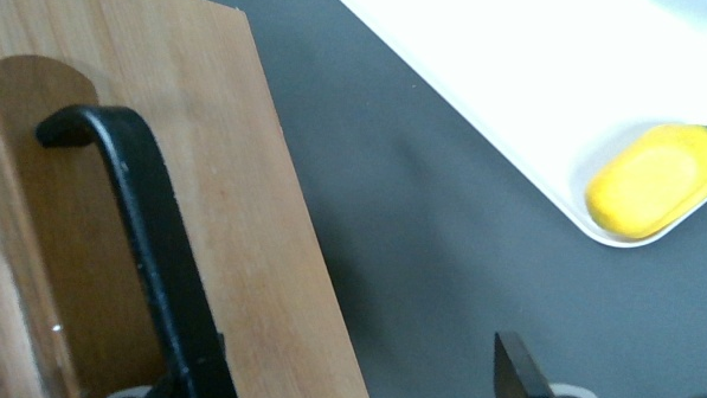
**Find: distance between gripper tips and the handle at (149, 243). Report lengths in metres.**
0.076 metres

